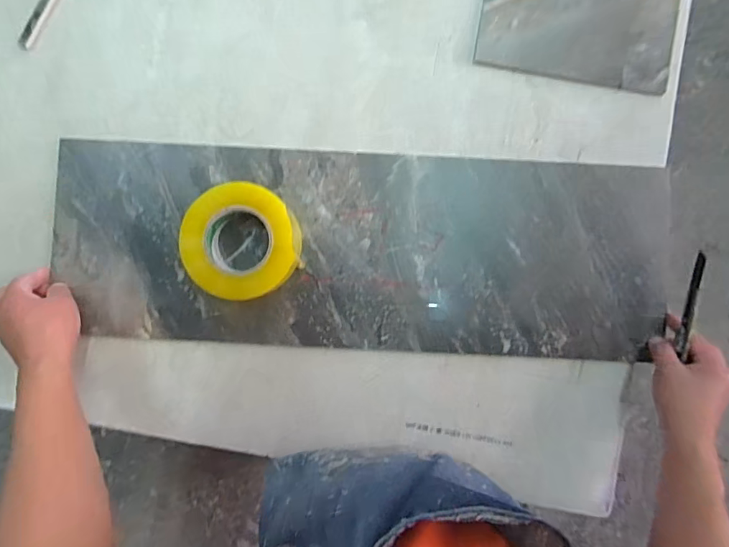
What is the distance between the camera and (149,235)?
571 mm

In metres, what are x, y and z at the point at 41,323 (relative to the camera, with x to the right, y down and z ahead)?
(-0.353, 0.054, 0.485)

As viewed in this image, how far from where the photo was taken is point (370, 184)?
0.57 m

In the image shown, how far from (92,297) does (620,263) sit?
69.0 centimetres

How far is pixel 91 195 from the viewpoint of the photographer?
0.57 metres

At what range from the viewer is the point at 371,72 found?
57.0 cm

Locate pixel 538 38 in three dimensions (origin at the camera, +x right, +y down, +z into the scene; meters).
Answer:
(0.233, -0.314, 0.567)

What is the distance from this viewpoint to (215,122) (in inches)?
22.63

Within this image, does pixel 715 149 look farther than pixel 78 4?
Yes

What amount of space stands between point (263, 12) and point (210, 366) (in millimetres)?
477

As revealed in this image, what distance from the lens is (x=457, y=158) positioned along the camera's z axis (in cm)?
56.3

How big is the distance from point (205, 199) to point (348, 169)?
0.18 metres

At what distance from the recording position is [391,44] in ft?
1.87

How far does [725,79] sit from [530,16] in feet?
4.42

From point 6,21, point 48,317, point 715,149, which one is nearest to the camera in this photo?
point 48,317

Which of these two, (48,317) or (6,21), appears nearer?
(48,317)

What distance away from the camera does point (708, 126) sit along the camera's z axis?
4.922ft

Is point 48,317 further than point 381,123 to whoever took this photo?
No

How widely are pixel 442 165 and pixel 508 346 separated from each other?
0.817 ft

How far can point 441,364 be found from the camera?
22.63 inches

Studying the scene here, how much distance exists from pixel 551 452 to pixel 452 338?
195mm

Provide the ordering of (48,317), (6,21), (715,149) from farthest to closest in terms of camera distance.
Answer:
(715,149), (6,21), (48,317)

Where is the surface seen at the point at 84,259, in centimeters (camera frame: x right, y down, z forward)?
(-36.4, -1.9, 57.2)
